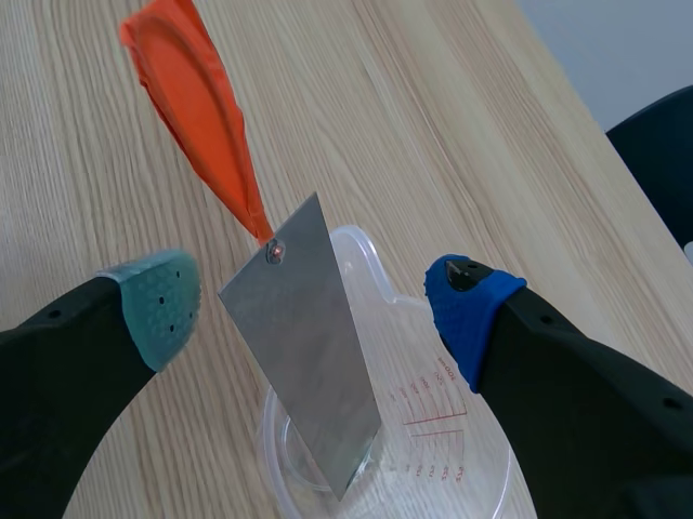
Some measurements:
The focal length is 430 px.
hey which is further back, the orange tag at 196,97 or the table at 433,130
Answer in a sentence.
Of the orange tag at 196,97 and the table at 433,130, the one with the larger depth is the table.
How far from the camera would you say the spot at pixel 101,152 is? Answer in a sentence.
The spot at pixel 101,152 is at a depth of 237 millimetres.
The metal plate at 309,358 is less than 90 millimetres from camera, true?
No.
